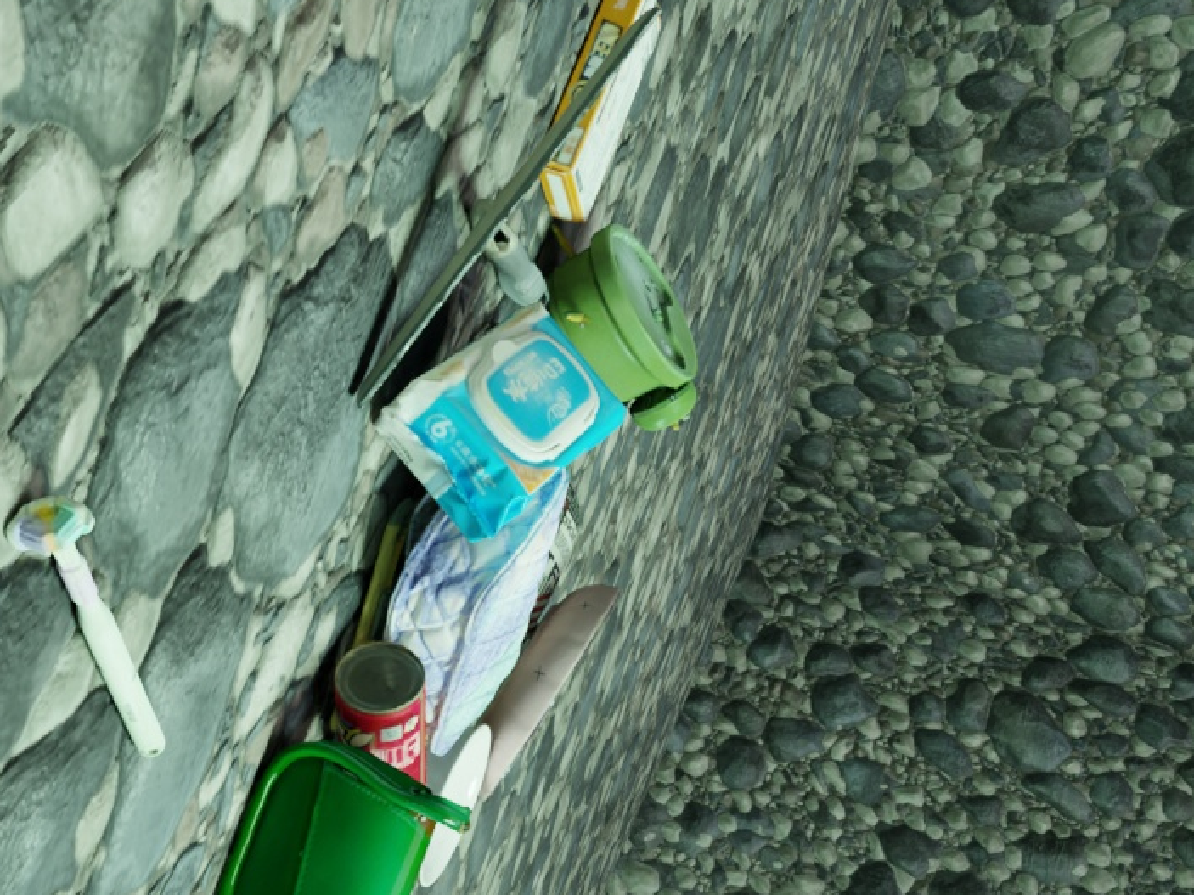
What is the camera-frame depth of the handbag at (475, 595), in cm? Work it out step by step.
Opposite edges: (541, 487), (449, 749)
Actual span parallel to the image plane ≈ 17.1 cm
Span in pixels = sqrt((541 - 449)^2 + (749 - 487)^2) = 278 px
Focal length ≈ 1560 px
Depth = focal length * actual span / span in pixels = 1560 * 17.1 / 278 = 96.0 cm
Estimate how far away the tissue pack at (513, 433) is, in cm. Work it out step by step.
Opposite edges: (422, 486), (581, 355)
Actual span parallel to the image plane ≈ 11.3 cm
Span in pixels = sqrt((581 - 422)^2 + (486 - 355)^2) = 206 px
Depth = focal length * actual span / span in pixels = 1560 * 11.3 / 206 = 85.6 cm
